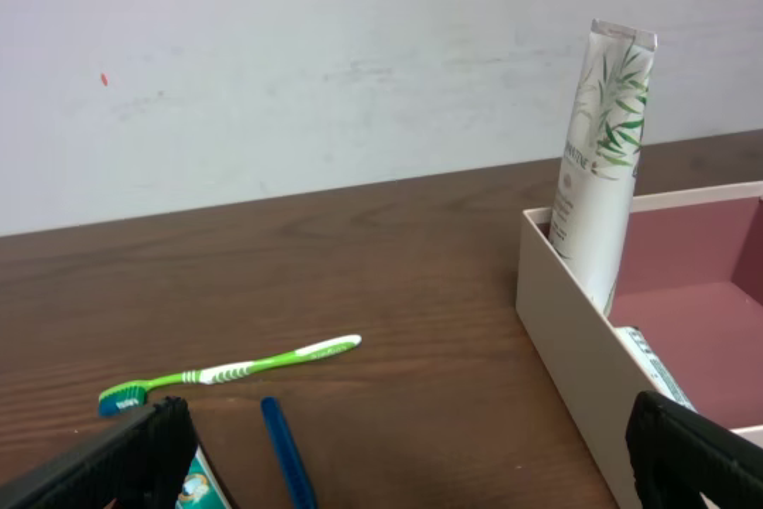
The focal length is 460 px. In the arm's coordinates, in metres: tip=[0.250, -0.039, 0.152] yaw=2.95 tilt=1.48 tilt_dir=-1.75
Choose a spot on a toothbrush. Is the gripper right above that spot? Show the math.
Toothbrush: at (123, 396)
Going straight down, the gripper lands: below the image
Gap right in the image ≈ -0.200 m
Gap up in the image ≈ 0.153 m
Image right, in the arm's axes = (cos(yaw), sin(yaw)) = (cos(2.95), sin(2.95)) = (-0.982, 0.190)
Image up, in the arm's axes = (-sin(yaw), cos(yaw)) = (-0.190, -0.982)
Move = gap right × image right + gap up × image up = -0.200 × (-0.982, 0.190) + 0.153 × (-0.190, -0.982) = (0.167, -0.188) m
Goal = tip + move = (0.250, -0.039) + (0.167, -0.188) = (0.417, -0.227) m
Distance to move = √(0.167² + (-0.188)²) = 0.251 m
Lined up (within 0.02 m)? 0.251 ≥ 0.02, so no
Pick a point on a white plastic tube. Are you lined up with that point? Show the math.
White plastic tube: at (595, 190)
Going straight down, the gripper lands: below the image
Gap right in the image ≈ 0.108 m
Gap up in the image ≈ 0.176 m
Image right, in the arm's axes = (cos(yaw), sin(yaw)) = (cos(2.95), sin(2.95)) = (-0.982, 0.190)
Image up, in the arm's axes = (-sin(yaw), cos(yaw)) = (-0.190, -0.982)
Move = gap right × image right + gap up × image up = 0.108 × (-0.982, 0.190) + 0.176 × (-0.190, -0.982) = (-0.139, -0.152) m
Goal = tip + move = (0.250, -0.039) + (-0.139, -0.152) = (0.111, -0.191) m
Distance to move = √((-0.139)² + (-0.152)²) = 0.206 m
Lined up (within 0.02 m)? 0.206 ≥ 0.02, so no
